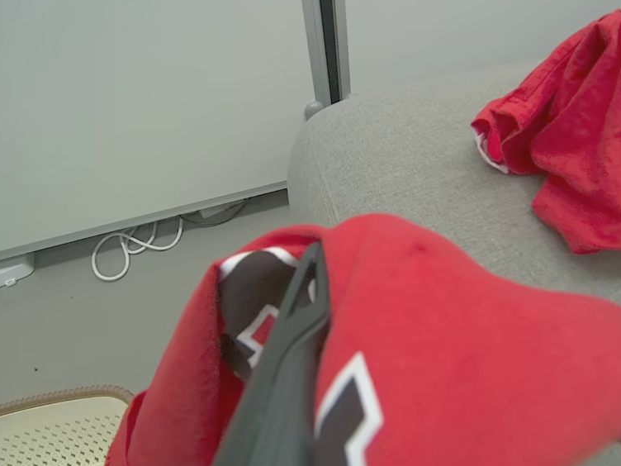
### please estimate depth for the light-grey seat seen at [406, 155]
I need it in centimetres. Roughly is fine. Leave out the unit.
37

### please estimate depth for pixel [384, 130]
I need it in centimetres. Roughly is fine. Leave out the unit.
42

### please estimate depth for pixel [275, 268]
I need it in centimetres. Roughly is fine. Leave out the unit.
10

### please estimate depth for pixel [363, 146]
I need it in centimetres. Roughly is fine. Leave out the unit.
41

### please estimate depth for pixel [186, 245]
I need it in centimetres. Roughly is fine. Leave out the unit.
90

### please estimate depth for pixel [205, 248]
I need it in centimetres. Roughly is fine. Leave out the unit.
88

